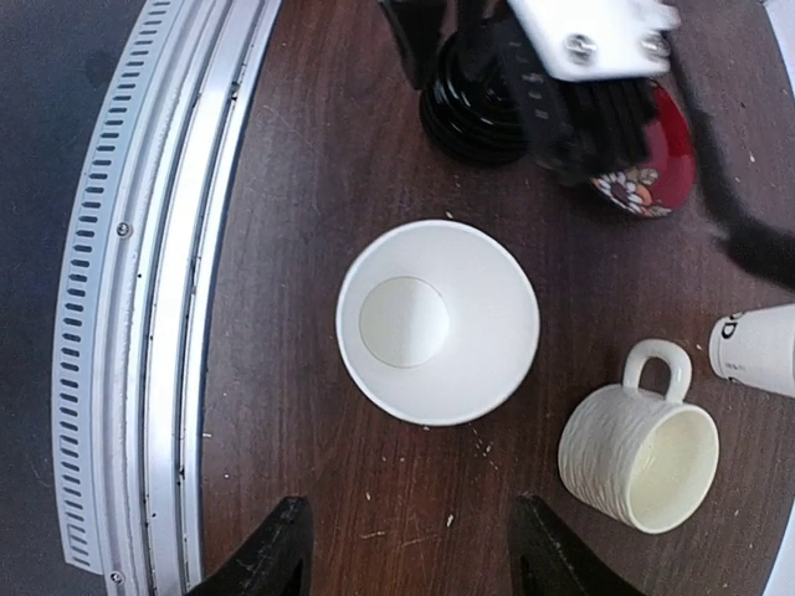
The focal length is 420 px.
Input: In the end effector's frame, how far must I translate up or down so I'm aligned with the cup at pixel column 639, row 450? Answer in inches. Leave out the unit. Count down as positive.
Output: 3.4
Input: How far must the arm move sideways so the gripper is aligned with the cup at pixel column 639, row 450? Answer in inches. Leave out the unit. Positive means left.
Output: -5.5
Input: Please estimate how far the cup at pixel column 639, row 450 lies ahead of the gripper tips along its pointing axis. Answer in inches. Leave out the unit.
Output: 3.9
